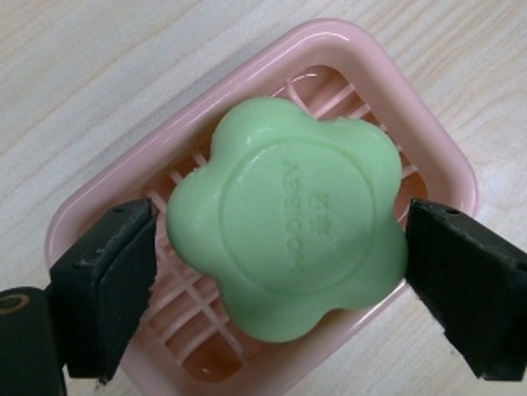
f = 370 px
Prompt: If the pink soap dish at pixel x=367, y=90 must end up exactly halfway across the photo, which way does it travel, left or right?
Response: left

Prompt: To move the pink soap dish at pixel x=367, y=90 closer to the middle of the picture, which way would it have to go, right or left?
Response: left

